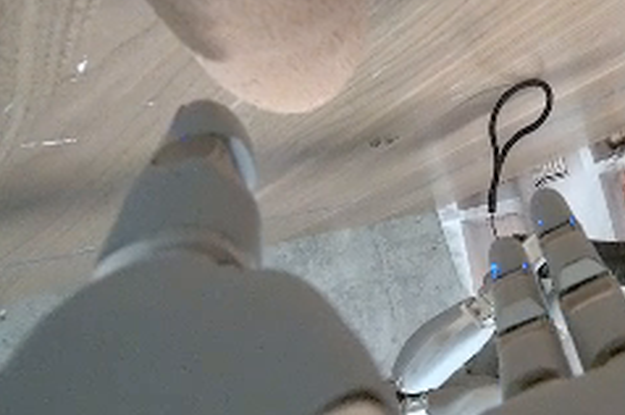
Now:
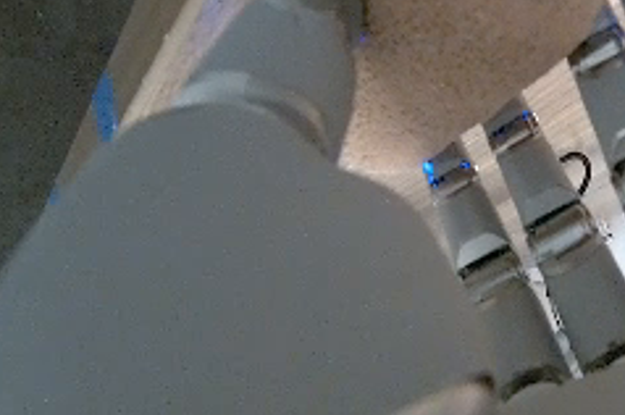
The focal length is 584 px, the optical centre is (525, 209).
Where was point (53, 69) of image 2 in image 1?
out of view
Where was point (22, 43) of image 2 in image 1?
out of view
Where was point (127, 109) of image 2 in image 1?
out of view
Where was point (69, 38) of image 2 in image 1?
out of view
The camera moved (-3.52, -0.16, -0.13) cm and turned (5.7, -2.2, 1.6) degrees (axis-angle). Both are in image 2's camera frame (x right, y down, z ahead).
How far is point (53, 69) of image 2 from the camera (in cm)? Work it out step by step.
Match in image 1: out of view, so can't triangulate
Estimated depth ≈ 71.3 cm
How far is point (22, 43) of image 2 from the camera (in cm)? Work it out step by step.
Match in image 1: out of view, so can't triangulate
Estimated depth ≈ 69.6 cm
